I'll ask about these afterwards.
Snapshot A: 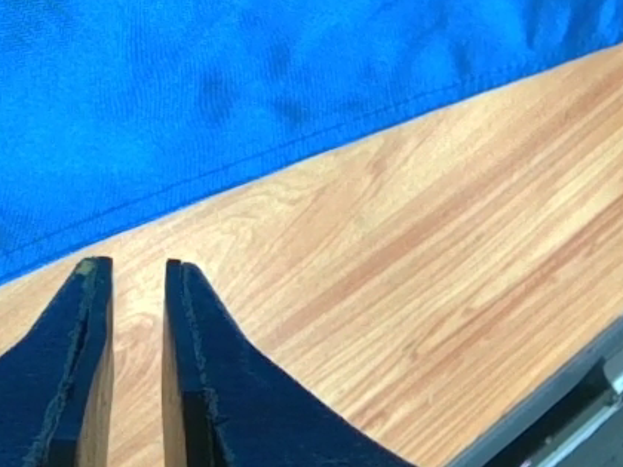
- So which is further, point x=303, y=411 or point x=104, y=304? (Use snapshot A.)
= point x=104, y=304
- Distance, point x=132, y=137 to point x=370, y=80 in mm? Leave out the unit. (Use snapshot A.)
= 69
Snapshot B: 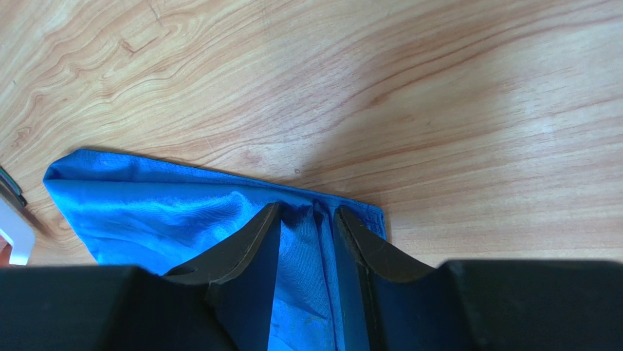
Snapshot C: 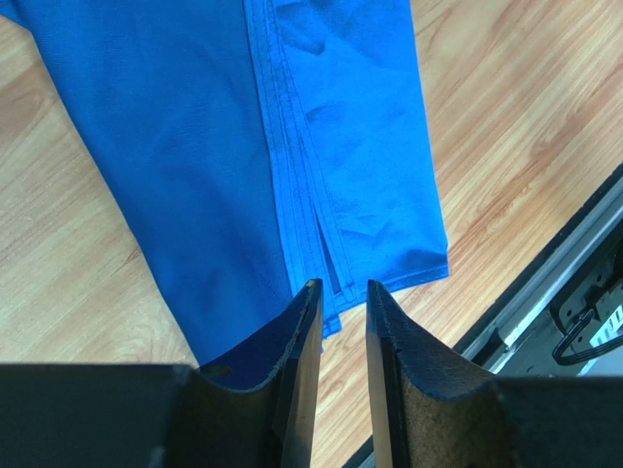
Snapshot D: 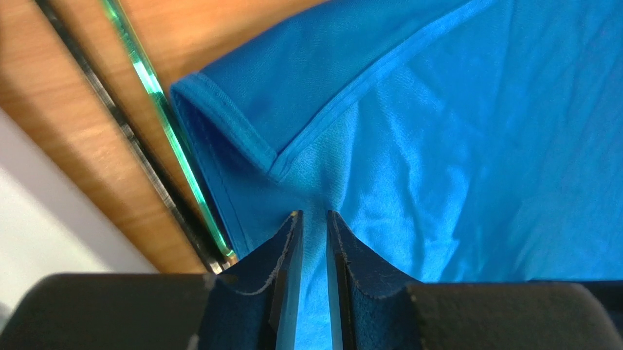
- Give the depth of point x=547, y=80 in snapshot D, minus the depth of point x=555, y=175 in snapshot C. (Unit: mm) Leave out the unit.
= -88
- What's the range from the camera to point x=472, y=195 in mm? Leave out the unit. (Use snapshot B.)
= 120
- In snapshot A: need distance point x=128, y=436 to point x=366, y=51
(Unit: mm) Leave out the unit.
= 120
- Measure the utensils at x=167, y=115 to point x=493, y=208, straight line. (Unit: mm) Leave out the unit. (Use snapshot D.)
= 211
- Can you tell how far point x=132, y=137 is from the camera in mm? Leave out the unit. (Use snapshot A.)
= 210
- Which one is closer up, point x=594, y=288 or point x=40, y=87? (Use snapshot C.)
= point x=40, y=87
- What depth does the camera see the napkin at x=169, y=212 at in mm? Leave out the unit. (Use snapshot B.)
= 191
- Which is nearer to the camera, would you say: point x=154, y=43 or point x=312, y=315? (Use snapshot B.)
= point x=154, y=43
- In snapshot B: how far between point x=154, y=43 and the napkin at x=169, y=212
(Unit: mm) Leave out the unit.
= 96
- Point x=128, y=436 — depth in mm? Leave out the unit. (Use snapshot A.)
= 261
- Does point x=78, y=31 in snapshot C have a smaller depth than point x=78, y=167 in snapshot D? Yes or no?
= No.
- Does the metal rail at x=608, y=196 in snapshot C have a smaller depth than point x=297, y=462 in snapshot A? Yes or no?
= No.
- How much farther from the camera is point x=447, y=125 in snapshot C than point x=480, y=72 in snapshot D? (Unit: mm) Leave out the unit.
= 61
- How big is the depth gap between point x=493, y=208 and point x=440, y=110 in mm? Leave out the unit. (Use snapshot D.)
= 49
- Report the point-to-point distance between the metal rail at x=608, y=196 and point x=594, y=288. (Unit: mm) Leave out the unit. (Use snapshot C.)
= 79
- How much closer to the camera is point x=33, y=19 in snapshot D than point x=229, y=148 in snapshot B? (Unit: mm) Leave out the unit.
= 70
